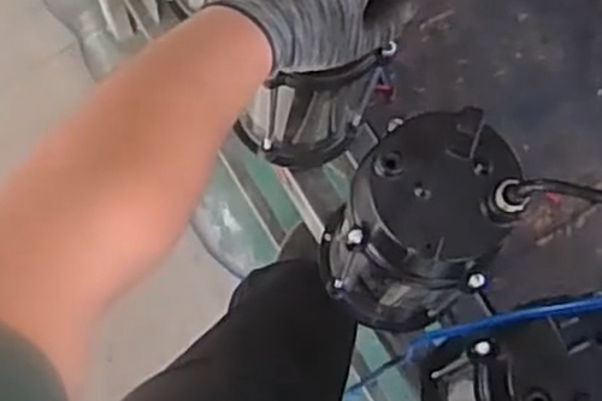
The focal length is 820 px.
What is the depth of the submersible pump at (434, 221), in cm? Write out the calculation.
Opposite edges: (339, 302), (504, 138)
Actual size ~ 19.6 cm
Apparent size = sqrt((504 - 339)**2 + (302 - 138)**2) = 233 px
Distance from the camera = focal length * actual size / apparent size = 820 * 19.6 / 233 = 69.0 cm
